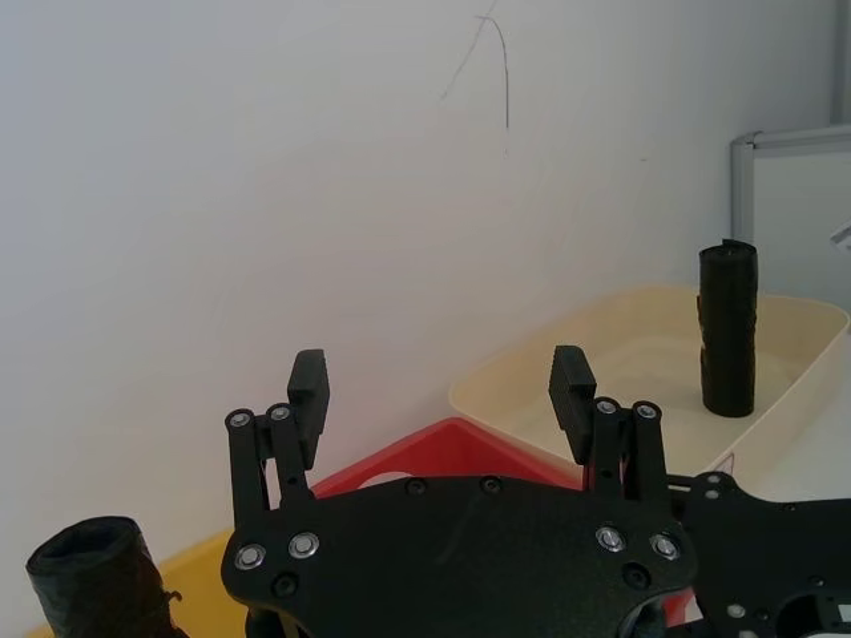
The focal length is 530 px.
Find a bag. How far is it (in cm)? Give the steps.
Location: (728, 326)
Edges: (727, 239), (727, 416)
Apparent size = 416 − 239 = 177 px
True size ≈ 16.9 cm
Distance from the camera = focal length × true size ÷ apparent size = 530 × 16.9 ÷ 177 = 50.6 cm
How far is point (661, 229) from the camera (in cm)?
72.1
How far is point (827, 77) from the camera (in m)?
0.989
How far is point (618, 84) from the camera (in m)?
0.595
